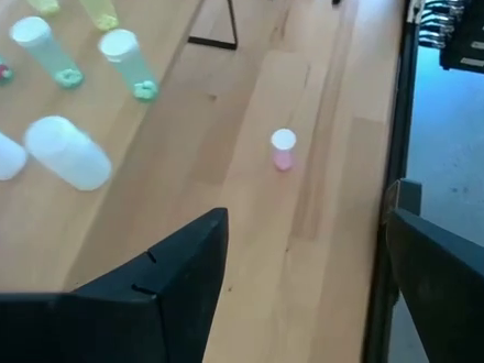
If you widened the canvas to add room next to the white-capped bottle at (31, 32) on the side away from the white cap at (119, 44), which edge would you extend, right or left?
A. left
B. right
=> A
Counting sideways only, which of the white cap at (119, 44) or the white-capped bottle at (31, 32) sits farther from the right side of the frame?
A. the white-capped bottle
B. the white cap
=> A
